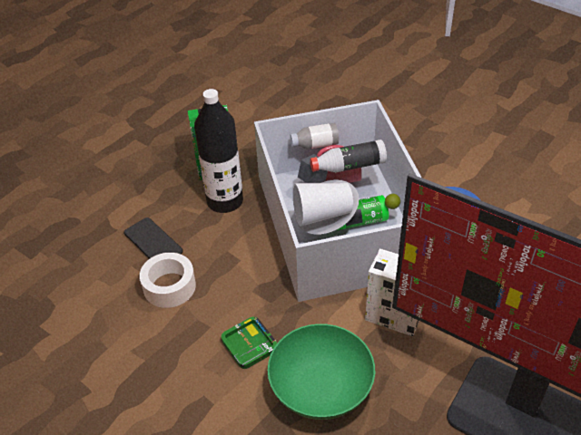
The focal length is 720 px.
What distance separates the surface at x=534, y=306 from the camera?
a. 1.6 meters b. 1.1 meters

b. 1.1 meters

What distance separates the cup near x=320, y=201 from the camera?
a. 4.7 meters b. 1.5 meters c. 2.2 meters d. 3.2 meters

b. 1.5 meters

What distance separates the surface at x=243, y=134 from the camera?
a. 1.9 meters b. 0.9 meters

a. 1.9 meters

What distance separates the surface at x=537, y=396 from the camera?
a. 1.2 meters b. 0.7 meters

a. 1.2 meters

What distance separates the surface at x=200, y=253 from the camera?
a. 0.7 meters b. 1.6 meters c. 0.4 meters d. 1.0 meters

b. 1.6 meters

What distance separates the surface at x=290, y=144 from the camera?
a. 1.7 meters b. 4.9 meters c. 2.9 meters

a. 1.7 meters

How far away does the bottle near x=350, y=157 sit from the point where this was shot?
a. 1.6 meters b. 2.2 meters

a. 1.6 meters

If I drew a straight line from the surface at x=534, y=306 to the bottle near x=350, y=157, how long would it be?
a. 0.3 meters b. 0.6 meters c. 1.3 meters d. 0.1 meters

b. 0.6 meters

